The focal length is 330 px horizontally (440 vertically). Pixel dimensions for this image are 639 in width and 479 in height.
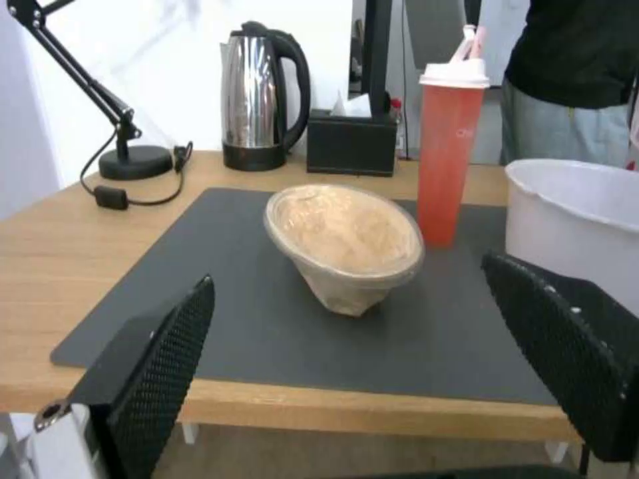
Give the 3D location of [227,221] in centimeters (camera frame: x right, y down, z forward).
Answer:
(-14.9, -2.6, 51.9)

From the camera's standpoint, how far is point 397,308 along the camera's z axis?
364 mm

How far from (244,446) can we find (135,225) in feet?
2.920

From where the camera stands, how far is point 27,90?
2.755 ft

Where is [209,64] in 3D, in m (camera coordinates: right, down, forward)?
(-0.281, -0.339, 0.819)

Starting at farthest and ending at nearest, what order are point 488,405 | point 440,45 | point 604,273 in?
point 440,45
point 604,273
point 488,405

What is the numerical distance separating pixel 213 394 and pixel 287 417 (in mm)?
61

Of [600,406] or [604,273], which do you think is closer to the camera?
[600,406]

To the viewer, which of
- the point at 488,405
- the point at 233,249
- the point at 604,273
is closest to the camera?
the point at 488,405

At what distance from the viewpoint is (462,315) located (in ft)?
1.180

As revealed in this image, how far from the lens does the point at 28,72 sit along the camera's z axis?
83.1cm

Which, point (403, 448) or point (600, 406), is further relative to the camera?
point (403, 448)

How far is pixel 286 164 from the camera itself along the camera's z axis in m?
0.798

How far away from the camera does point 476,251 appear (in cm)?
47.6

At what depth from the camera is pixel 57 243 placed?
0.447 metres

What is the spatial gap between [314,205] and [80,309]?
0.903ft

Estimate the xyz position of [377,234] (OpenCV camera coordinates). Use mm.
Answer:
(66, -8, 384)

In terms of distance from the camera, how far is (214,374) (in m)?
0.279

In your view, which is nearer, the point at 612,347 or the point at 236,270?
the point at 612,347

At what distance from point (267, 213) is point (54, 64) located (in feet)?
2.724

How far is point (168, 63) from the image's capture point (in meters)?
0.822

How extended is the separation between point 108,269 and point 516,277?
17.37 inches

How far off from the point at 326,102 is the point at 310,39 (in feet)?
0.384
